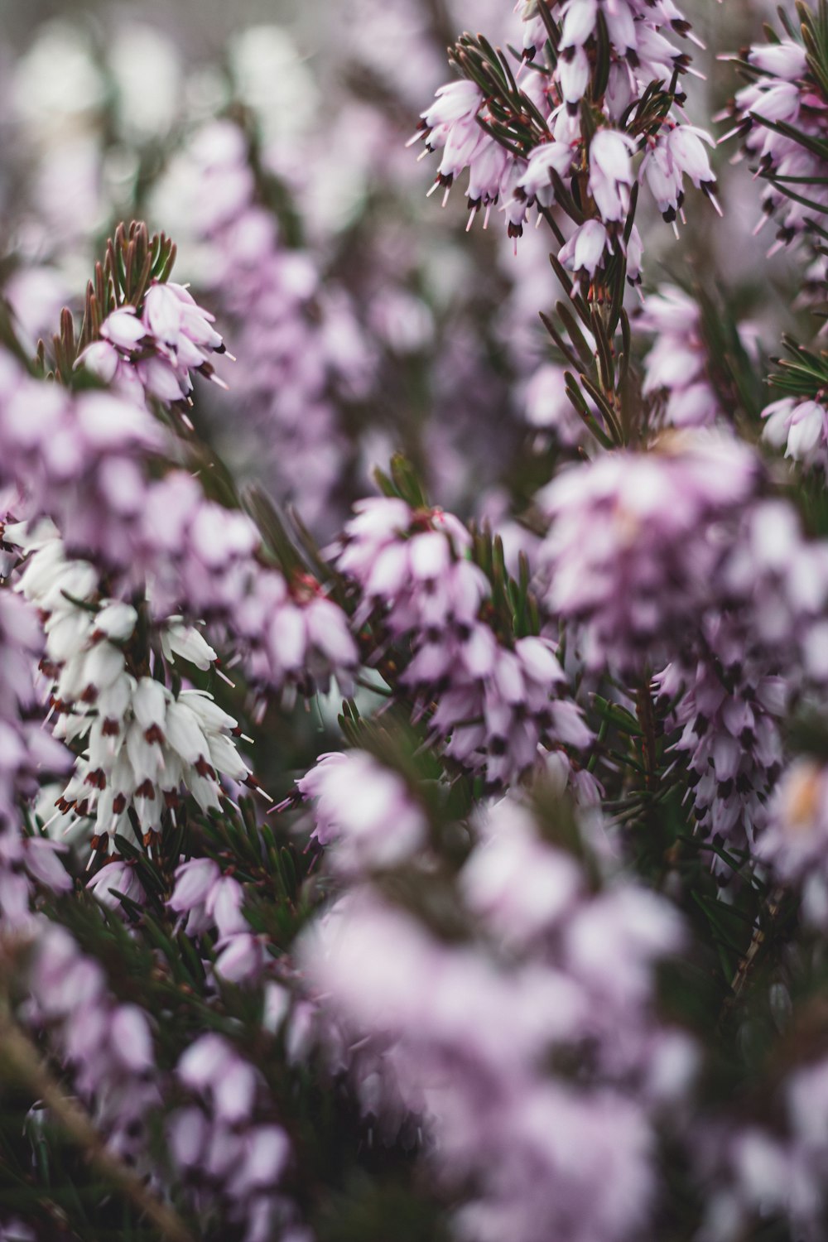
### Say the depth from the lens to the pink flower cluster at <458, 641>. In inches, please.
5.7 in

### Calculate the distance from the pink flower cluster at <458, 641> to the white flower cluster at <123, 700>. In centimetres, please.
3.2 cm

